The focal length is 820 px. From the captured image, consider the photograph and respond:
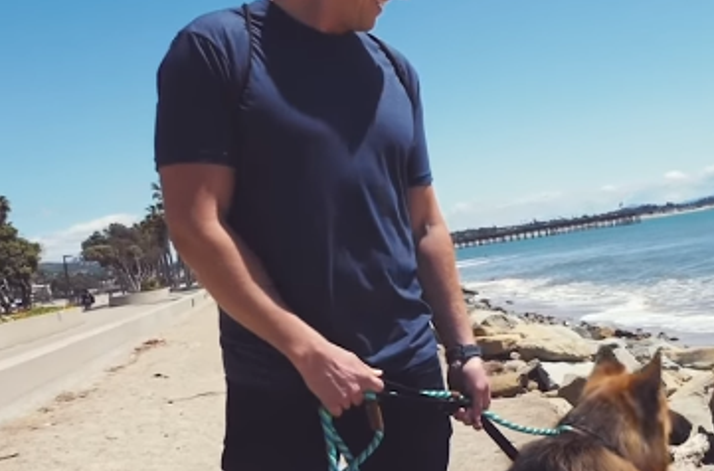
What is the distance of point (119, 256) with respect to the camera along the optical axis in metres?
62.3

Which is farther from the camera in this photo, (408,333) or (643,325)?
(643,325)

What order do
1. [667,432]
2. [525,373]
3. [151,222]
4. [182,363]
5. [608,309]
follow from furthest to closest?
[151,222]
[608,309]
[182,363]
[525,373]
[667,432]

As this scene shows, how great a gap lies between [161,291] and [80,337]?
23.9 meters

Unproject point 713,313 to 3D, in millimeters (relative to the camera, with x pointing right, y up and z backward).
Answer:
(10376, -2278, -23190)

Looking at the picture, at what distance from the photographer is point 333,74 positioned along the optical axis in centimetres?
213

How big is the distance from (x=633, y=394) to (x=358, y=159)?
123 centimetres

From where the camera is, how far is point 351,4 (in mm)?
2161

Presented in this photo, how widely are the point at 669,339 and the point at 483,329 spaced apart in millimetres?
4372

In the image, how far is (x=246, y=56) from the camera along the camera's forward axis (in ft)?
6.62

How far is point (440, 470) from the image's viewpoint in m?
2.37

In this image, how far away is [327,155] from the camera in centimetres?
205

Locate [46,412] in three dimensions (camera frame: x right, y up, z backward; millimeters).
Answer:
(-4009, -2320, -10850)

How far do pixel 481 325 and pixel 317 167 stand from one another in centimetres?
1715

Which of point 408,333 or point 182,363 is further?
point 182,363

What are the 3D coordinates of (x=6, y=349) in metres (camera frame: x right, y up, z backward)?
(-7.65, -2.54, -18.52)

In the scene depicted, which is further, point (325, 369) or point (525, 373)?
point (525, 373)

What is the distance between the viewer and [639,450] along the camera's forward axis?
2525 mm

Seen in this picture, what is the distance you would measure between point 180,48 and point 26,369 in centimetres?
1093

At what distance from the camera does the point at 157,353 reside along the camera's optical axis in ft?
58.1

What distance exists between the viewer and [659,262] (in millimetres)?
48558

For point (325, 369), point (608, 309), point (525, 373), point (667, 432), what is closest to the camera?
point (325, 369)

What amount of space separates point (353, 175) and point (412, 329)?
46 cm
